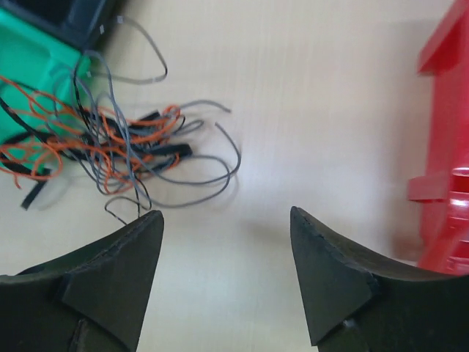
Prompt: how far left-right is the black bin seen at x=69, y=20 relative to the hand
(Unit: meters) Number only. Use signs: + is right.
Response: -0.144

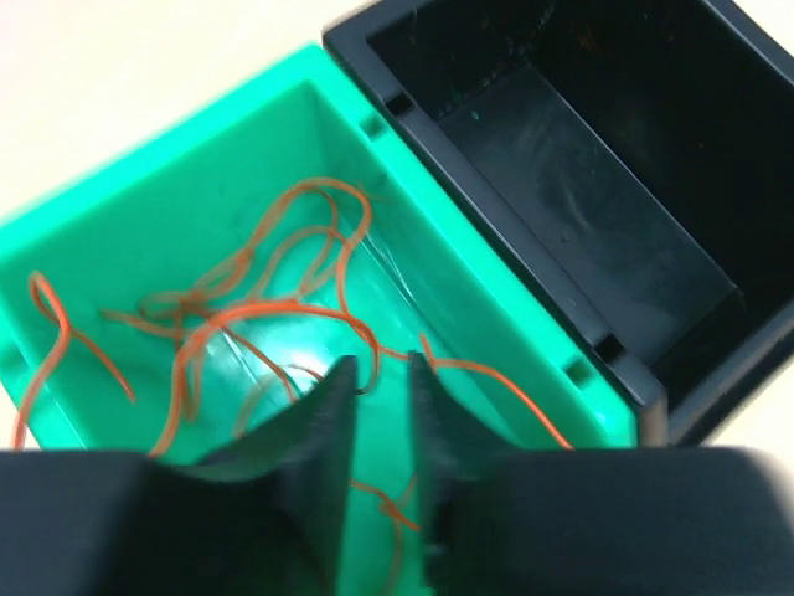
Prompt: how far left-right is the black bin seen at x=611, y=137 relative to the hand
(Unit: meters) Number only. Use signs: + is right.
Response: 0.104

